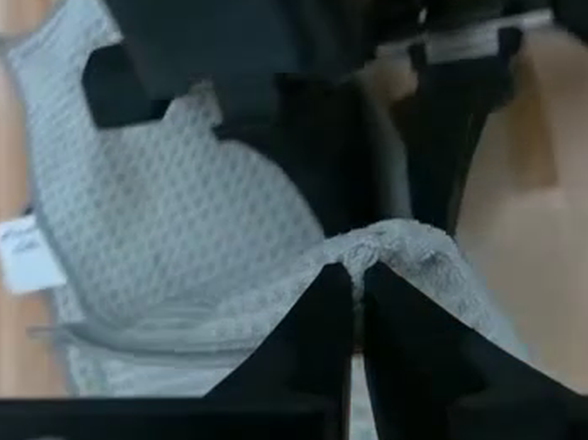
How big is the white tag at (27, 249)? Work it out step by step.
True size: about 3.6 cm
Edges: (20, 219), (37, 290)
Size in pixels = sqrt((37 - 20)^2 + (290 - 219)^2) = 73 px
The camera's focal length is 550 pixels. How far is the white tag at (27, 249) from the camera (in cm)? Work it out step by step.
Depth = focal length * true size / size in pixels = 550 * 3.6 / 73 = 27.1 cm
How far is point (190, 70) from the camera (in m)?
0.12
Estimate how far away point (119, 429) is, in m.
0.04
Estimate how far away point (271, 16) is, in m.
0.10
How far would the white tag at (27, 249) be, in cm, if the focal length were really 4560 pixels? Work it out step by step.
Depth = focal length * true size / size in pixels = 4560 * 3.6 / 73 = 224.9 cm
